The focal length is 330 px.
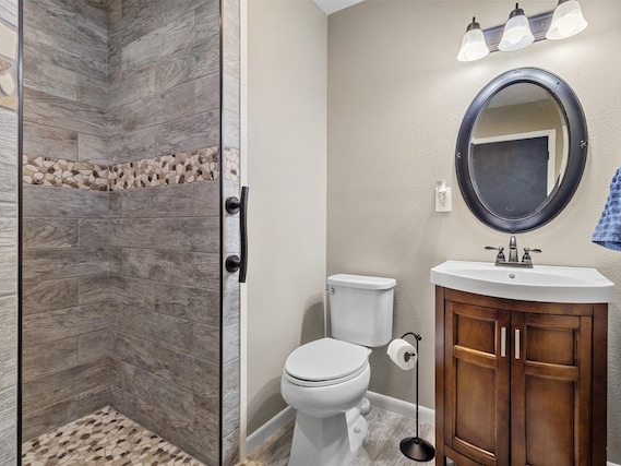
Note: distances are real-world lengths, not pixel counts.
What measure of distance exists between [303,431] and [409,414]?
2.50 feet

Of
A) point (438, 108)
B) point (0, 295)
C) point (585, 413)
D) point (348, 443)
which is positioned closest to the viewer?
point (0, 295)

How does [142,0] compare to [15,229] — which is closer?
[15,229]

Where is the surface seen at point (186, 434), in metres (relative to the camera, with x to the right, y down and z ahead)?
(-0.60, 0.97, 1.58)

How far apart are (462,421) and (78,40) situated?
2727 mm

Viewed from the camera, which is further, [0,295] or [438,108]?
[438,108]

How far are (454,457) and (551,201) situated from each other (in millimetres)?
1240

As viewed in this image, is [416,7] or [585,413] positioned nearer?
[585,413]

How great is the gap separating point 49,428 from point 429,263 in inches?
88.3

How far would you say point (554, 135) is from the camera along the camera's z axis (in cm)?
156

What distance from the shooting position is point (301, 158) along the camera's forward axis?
1993 mm

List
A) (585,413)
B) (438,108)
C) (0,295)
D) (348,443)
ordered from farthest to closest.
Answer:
(438,108) > (348,443) > (585,413) > (0,295)

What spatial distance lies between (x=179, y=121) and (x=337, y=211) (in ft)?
3.58

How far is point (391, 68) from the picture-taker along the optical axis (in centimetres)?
197

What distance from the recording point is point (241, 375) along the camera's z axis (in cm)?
152

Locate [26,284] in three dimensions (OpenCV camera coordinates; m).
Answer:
(-1.43, 0.26, 1.67)

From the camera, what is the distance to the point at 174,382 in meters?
1.62

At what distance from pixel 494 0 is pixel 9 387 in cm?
235

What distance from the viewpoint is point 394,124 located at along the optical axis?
1.96 m

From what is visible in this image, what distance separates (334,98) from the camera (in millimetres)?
2195

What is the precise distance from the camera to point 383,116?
6.58 ft

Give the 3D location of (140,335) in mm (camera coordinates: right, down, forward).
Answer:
(-926, 559, 1791)

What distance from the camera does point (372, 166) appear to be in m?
2.05
